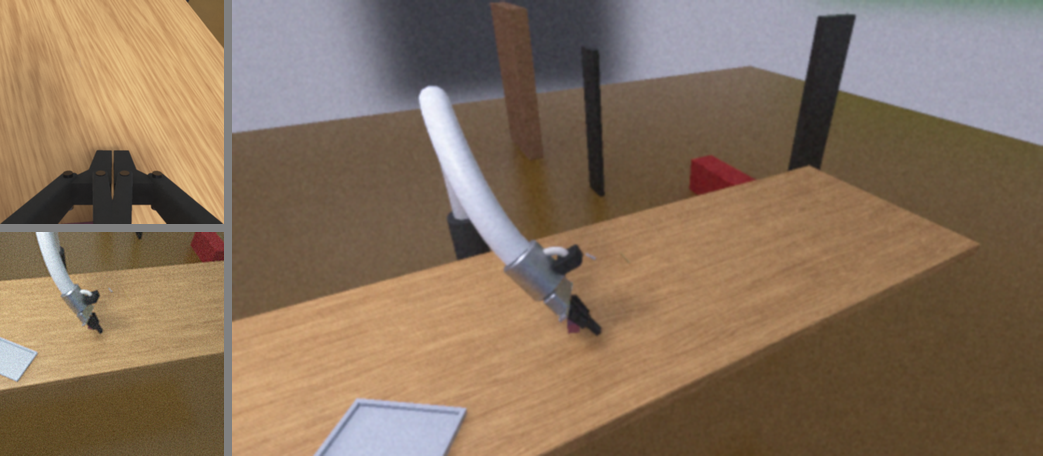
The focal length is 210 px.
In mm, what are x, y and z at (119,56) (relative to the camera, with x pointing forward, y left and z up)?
(186, -7, 50)

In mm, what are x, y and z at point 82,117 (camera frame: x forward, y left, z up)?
(150, 21, -4)

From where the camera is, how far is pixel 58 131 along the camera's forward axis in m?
0.141

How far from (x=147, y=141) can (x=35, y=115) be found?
0.266ft

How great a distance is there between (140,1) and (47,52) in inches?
5.07

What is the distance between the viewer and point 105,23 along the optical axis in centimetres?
20.2

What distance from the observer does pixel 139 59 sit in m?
0.190

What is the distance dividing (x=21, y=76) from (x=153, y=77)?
4.22 inches

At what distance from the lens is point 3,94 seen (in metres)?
0.145

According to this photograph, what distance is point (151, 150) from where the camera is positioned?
0.150 metres

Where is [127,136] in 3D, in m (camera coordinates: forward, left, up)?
(0.151, -0.011, -0.018)

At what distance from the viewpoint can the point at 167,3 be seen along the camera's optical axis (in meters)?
0.242

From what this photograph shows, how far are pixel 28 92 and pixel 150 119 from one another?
0.304 feet

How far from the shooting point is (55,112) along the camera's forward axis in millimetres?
148

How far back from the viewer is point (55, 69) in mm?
165

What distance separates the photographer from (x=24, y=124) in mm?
139
